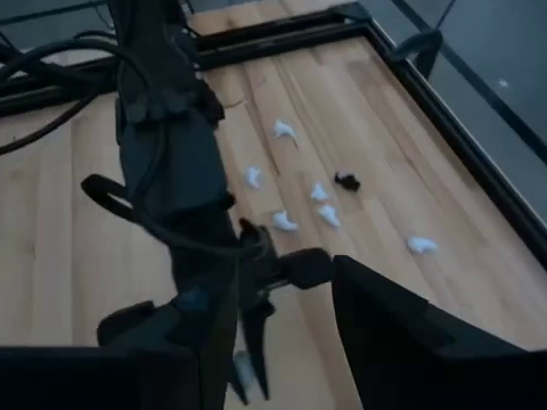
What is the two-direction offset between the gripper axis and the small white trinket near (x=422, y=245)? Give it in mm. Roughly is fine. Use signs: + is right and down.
(193, 138)

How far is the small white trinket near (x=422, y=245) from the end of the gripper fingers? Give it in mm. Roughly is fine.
376

